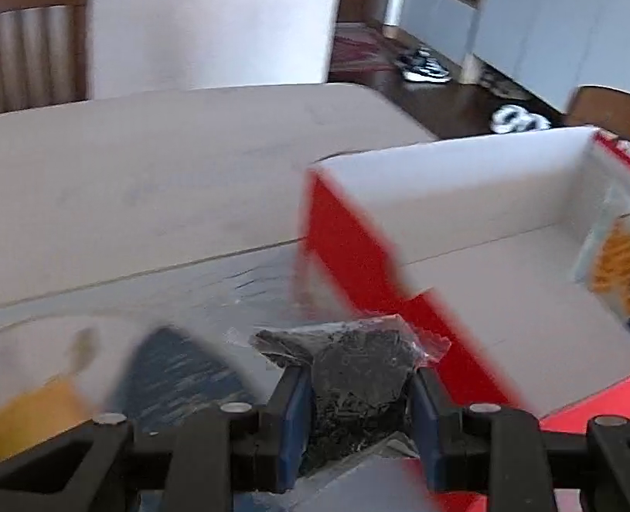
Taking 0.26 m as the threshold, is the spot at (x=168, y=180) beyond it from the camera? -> Yes.
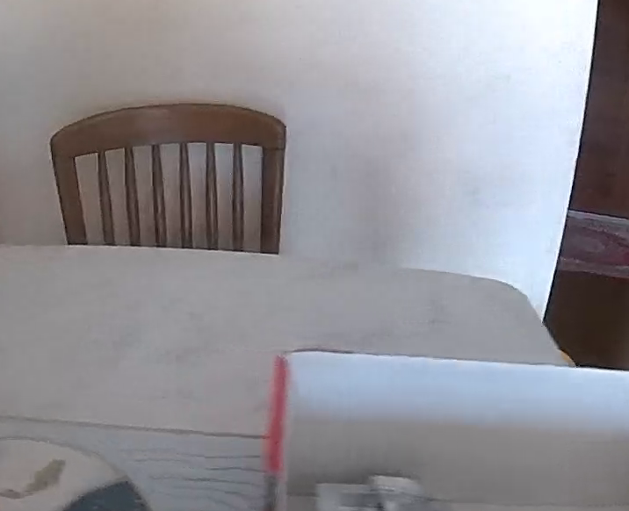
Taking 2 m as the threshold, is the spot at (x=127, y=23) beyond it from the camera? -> No.
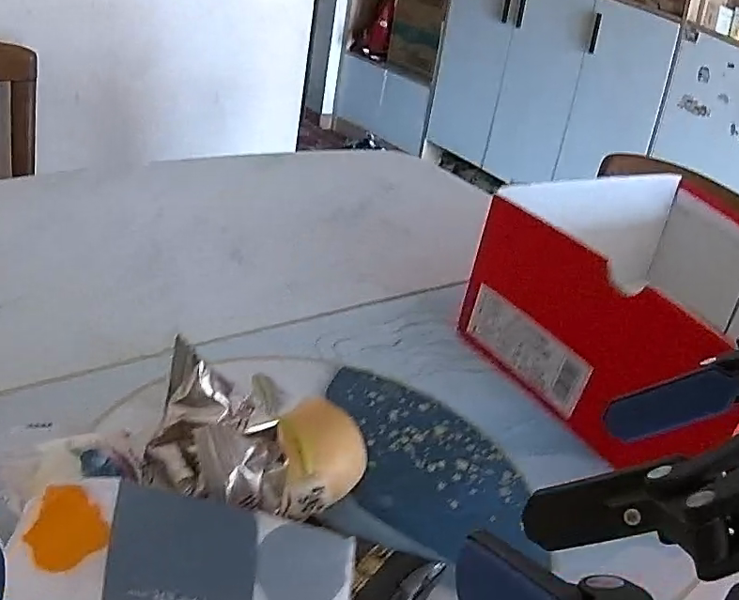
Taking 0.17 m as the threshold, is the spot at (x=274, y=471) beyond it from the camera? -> Yes.
